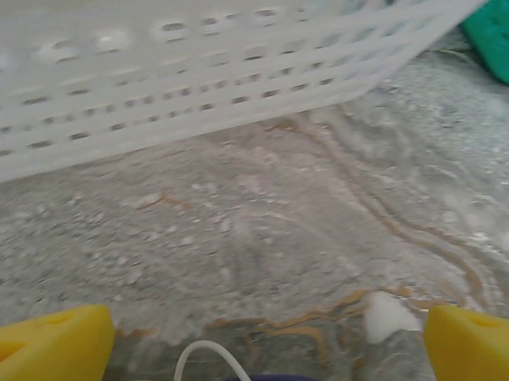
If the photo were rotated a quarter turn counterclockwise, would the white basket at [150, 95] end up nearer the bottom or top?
Bottom.
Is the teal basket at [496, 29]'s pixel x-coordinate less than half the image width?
No.
